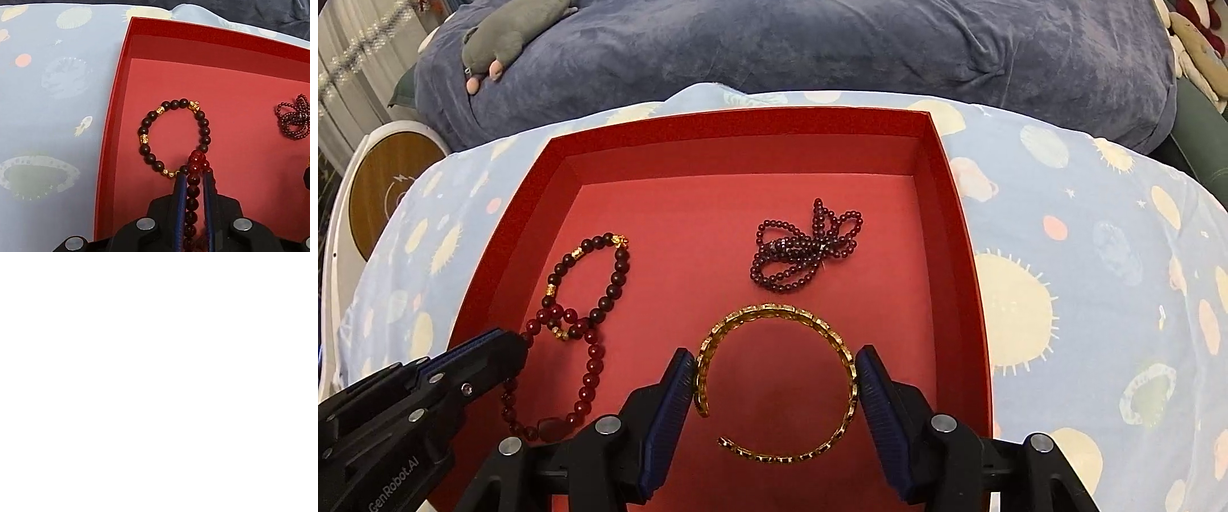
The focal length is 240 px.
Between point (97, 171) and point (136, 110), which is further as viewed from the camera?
point (136, 110)

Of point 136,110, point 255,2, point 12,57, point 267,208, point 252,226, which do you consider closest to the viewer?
point 252,226

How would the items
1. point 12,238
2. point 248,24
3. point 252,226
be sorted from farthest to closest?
point 248,24 > point 12,238 > point 252,226

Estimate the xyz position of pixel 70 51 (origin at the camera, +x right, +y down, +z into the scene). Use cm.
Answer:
(-9.0, -7.5, 22.5)

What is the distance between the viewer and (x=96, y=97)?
7.82 inches

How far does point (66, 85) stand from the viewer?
203mm

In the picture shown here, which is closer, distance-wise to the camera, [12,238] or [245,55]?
[12,238]

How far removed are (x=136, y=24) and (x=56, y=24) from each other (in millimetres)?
126

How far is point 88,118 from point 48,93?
0.049 m

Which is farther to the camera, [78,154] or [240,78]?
[240,78]

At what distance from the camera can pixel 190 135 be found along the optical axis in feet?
0.612

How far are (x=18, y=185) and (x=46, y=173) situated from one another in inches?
1.04

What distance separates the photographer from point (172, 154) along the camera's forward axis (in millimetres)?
177

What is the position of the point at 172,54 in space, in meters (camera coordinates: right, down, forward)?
(0.015, -0.068, 0.218)

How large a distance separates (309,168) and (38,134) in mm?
206

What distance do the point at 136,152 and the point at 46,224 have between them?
8.6 cm

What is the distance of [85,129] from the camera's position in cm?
18.2

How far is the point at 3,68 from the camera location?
206 mm

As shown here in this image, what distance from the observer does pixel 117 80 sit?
0.153 metres

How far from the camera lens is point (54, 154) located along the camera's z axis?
0.169m

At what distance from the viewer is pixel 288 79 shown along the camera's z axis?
0.762 ft

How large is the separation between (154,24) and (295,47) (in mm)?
141

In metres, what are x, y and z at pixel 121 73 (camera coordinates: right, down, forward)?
(-0.025, -0.038, 0.168)
